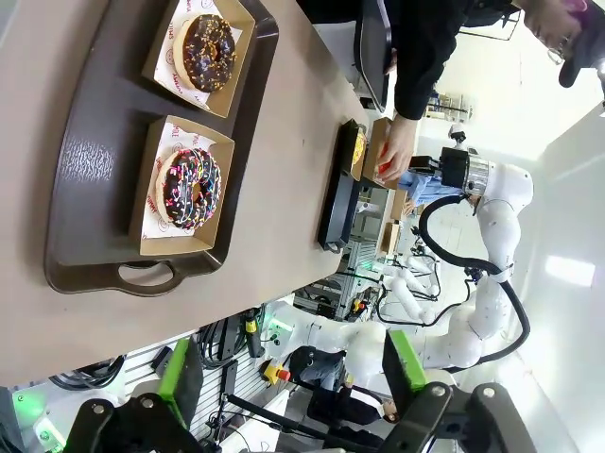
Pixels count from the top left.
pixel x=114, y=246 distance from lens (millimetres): 326
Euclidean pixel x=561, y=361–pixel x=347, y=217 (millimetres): 2675
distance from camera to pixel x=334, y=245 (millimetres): 1095
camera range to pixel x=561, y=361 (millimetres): 2244
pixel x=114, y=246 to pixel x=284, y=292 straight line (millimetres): 523
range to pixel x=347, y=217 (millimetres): 1173
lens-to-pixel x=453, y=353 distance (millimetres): 845
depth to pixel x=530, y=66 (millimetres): 3339
